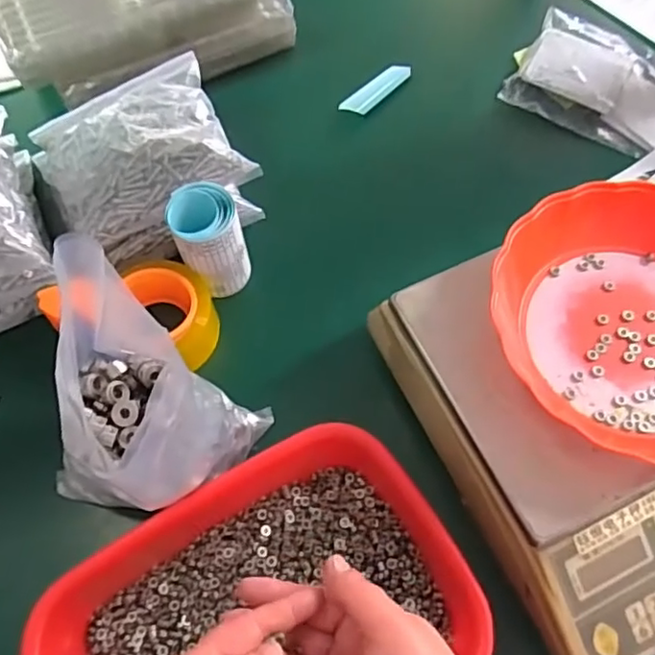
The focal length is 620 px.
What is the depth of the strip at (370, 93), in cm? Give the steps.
Edges: (349, 111), (410, 66)
Physical size ~ 8.8 cm
Size in the image = sqrt((410 - 349)**2 + (111 - 66)**2) = 76 px
Distance = focal length * physical size / size in the image = 620 * 8.8 / 76 = 71.8 cm
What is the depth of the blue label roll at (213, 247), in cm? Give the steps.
Edges: (188, 184), (235, 294)
Physical size ~ 11.1 cm
Size in the image = sqrt((235 - 188)**2 + (294 - 184)**2) = 120 px
Distance = focal length * physical size / size in the image = 620 * 11.1 / 120 = 57.4 cm
